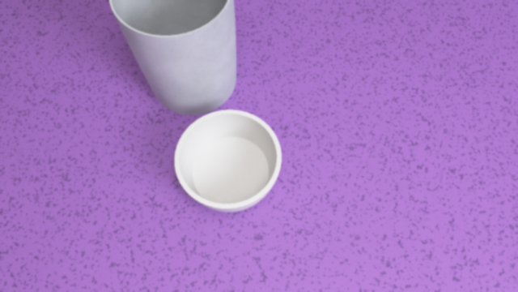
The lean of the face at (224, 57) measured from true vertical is 2 degrees.
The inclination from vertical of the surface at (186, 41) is 0 degrees.
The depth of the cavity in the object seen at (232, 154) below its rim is 3 cm.
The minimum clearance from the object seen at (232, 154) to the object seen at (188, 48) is 2 cm.
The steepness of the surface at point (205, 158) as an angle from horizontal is 0 degrees.
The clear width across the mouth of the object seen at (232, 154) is 7 cm.
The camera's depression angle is 65 degrees.
